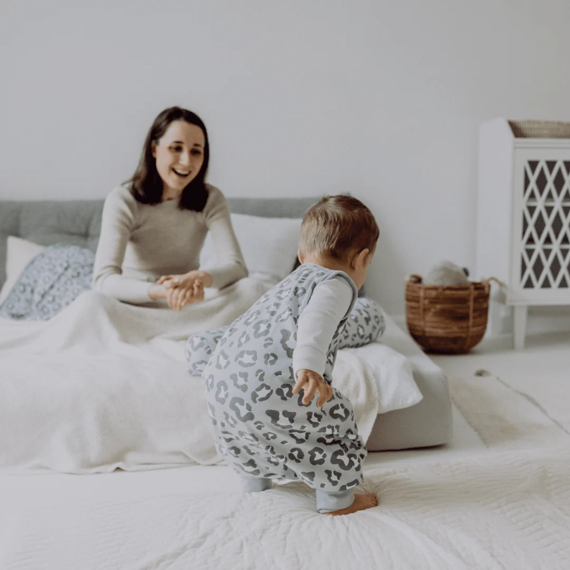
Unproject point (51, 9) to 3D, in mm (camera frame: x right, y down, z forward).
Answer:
(-1030, -1217, 2865)

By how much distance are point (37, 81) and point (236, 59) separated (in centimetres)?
90

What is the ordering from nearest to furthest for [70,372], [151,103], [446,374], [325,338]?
[325,338]
[70,372]
[446,374]
[151,103]

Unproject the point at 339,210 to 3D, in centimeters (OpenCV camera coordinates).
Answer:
(10, -14, 120)

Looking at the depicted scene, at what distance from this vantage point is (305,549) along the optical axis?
1003 mm

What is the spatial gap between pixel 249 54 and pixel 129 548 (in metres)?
2.42

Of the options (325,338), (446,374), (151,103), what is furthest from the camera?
(151,103)

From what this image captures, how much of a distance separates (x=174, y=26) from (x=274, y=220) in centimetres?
103

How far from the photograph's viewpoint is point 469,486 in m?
1.26

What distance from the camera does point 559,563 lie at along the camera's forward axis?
3.15ft

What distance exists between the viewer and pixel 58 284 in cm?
226

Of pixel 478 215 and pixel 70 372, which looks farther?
pixel 478 215

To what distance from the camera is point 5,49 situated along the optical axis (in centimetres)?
288

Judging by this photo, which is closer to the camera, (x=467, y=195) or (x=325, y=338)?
(x=325, y=338)

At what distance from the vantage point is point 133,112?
2943mm

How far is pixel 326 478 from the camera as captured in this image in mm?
1171

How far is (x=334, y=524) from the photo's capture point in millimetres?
1086

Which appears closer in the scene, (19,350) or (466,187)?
(19,350)

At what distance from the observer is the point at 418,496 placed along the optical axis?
4.01 ft

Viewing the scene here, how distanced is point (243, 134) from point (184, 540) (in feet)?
7.41

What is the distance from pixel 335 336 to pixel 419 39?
2239mm

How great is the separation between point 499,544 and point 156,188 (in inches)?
56.5

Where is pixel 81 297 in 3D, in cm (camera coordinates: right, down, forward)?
(-57, 4, 182)
